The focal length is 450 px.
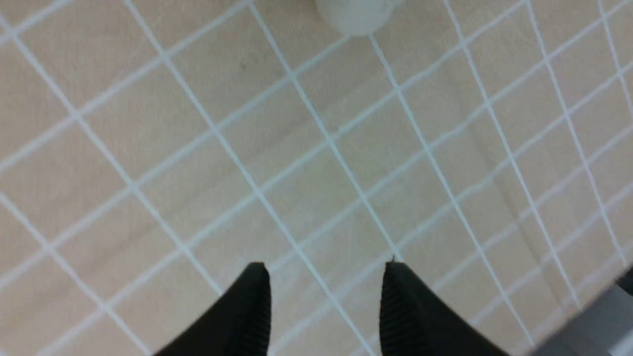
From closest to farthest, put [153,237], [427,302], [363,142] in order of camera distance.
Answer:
[427,302], [153,237], [363,142]

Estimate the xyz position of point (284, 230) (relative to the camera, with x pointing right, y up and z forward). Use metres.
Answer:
(-0.019, -0.026, 0.250)

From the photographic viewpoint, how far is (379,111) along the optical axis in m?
0.252

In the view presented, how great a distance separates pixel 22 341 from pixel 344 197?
179 mm

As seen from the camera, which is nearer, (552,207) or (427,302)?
(427,302)

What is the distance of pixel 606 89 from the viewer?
30.1 centimetres

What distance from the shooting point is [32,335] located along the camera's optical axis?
22.1 cm

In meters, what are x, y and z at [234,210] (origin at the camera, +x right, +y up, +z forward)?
(-0.045, -0.014, 0.239)

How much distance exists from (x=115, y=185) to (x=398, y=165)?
15.3 centimetres

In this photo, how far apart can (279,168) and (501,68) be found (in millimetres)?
148

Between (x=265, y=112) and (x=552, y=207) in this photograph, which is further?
(x=552, y=207)

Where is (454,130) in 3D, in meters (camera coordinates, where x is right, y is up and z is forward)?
(0.082, 0.032, 0.271)

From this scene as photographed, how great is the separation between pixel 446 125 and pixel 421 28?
0.191 ft

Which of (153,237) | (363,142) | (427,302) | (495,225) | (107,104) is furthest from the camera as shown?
(495,225)

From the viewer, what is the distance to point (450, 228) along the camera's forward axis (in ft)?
0.936

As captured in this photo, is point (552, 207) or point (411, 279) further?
point (552, 207)

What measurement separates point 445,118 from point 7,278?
0.803 feet

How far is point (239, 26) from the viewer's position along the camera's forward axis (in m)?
0.218

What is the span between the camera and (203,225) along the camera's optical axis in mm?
236

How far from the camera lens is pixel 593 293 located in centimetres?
34.0

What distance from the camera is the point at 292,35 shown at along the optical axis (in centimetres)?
22.8

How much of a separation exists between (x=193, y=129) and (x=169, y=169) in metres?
0.023

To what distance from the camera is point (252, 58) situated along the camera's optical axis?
0.735 ft
